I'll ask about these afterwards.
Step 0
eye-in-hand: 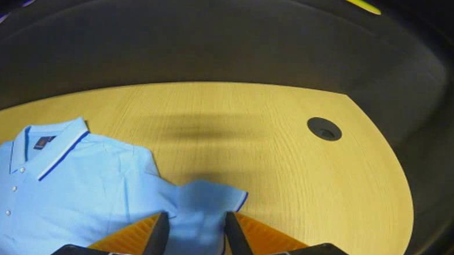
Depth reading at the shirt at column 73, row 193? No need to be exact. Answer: 116 millimetres
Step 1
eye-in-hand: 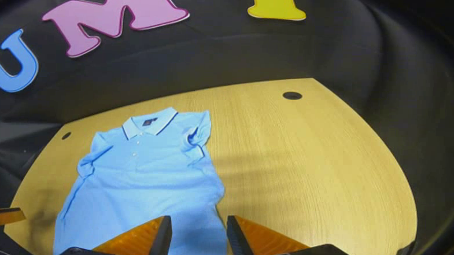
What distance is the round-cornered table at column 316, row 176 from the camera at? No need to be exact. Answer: 290 millimetres
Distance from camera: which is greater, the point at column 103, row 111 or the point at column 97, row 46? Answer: the point at column 103, row 111
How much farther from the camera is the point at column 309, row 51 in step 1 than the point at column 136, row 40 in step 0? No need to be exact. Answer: 282 millimetres
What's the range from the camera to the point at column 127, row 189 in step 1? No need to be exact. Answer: 292 millimetres
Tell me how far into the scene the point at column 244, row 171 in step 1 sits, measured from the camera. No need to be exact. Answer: 320 millimetres
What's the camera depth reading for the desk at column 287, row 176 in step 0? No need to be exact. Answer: 179 millimetres
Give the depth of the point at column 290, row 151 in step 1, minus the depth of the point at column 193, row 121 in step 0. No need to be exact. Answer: 123 millimetres
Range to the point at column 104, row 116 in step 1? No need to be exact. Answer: 574 millimetres
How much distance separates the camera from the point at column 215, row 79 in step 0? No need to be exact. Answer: 331 millimetres
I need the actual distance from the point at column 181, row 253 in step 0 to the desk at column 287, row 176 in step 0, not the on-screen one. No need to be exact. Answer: 140 millimetres
